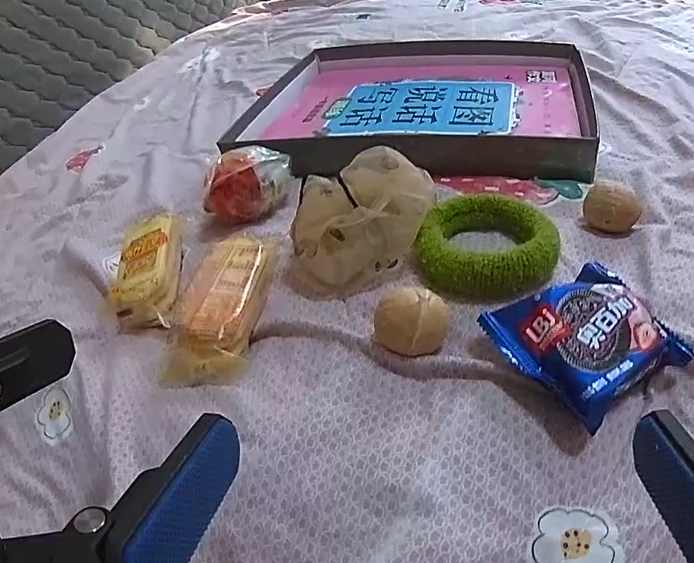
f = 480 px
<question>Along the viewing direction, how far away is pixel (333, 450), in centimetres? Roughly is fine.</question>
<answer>18</answer>
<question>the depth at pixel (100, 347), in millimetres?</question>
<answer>259</answer>
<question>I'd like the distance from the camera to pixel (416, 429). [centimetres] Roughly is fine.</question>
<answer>18</answer>
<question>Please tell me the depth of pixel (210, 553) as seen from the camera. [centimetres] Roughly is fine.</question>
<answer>16</answer>
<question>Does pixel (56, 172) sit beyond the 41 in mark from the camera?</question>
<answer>No.</answer>
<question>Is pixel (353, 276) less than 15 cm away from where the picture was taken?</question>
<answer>No.</answer>
